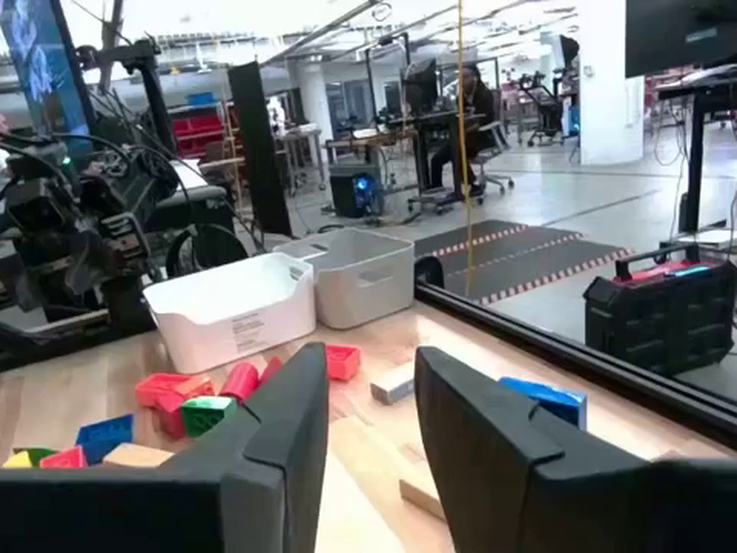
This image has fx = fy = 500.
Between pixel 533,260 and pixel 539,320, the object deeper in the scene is pixel 533,260.
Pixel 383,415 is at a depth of 434 millimetres.
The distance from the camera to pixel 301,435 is 67 millimetres.
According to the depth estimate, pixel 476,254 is 3776 millimetres from the camera.
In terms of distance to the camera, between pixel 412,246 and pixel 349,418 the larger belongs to pixel 412,246.
